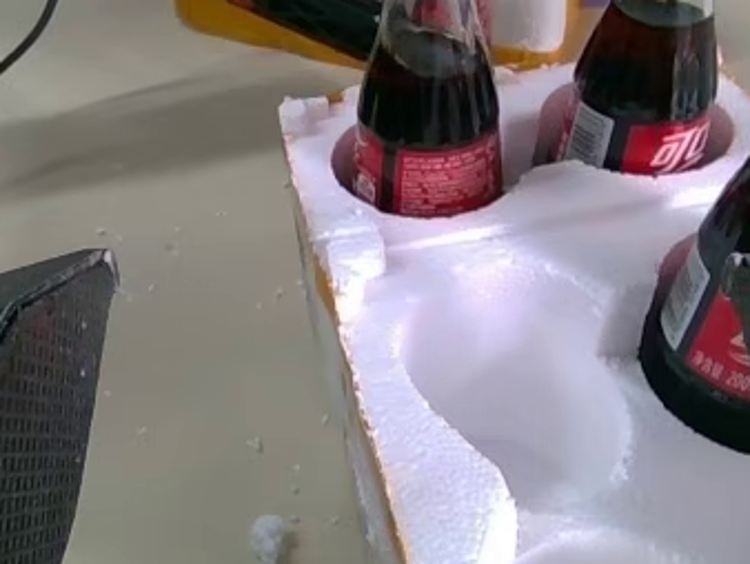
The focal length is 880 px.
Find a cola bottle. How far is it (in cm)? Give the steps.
Location: (424, 141)
Edges: (371, 56), (489, 56)
Size in the image = 489 - 371 = 118 px
Physical size: about 3.8 cm
Depth = focal length * physical size / size in the image = 880 * 3.8 / 118 = 28.3 cm
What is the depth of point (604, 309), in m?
0.27
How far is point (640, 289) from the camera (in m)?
0.27
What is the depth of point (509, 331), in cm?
27.3
